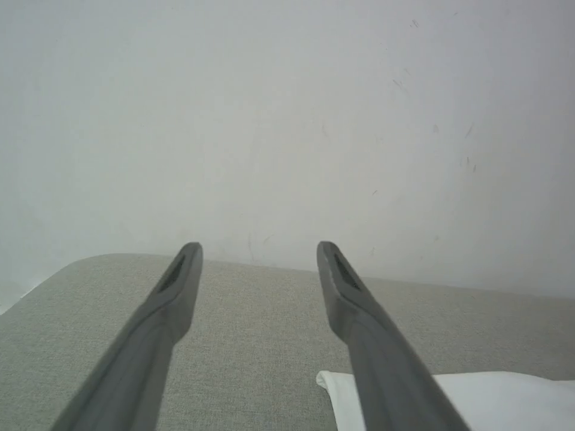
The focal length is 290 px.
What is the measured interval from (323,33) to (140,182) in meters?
0.43

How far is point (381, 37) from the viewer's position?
0.48 meters

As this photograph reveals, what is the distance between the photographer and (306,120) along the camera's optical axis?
524 mm

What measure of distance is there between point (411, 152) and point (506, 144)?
0.18 metres

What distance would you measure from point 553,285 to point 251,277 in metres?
0.70

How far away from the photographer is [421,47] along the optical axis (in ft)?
1.59

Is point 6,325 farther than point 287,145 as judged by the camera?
No

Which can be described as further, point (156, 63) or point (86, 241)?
point (86, 241)

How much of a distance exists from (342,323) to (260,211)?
1.695 feet

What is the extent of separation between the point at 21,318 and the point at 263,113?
44.7 centimetres

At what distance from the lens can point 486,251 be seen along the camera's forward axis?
2.103ft

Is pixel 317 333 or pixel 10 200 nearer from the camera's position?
pixel 317 333

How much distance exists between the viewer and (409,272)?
2.147ft

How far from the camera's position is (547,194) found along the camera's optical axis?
1.950 ft

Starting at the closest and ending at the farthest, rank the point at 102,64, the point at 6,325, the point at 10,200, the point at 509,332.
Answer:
the point at 6,325, the point at 509,332, the point at 102,64, the point at 10,200

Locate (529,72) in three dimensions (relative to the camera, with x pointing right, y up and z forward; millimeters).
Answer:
(417, 247, 504)

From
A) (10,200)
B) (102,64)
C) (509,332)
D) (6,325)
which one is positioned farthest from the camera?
(10,200)

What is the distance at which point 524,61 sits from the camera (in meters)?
0.50

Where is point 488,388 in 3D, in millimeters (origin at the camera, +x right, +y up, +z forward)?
(190, -164, 284)

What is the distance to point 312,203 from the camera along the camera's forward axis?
1.923 feet

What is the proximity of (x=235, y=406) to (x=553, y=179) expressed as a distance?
2.283 feet

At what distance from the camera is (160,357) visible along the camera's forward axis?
0.221ft

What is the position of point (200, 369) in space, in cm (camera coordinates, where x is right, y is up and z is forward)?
(-8.2, -14.5, 27.5)
